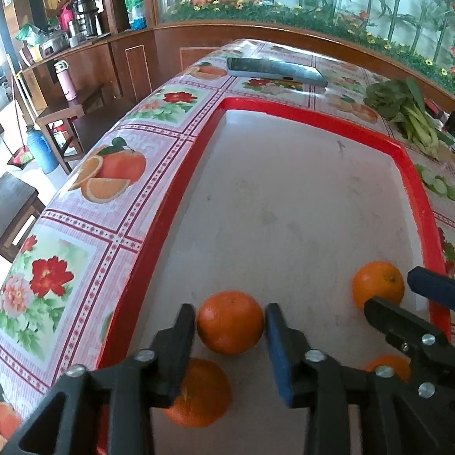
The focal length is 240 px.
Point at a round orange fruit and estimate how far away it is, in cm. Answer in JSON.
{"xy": [231, 321], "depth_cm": 10.5}
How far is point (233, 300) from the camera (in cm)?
11.4
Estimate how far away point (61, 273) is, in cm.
14.0
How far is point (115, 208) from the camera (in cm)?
16.7
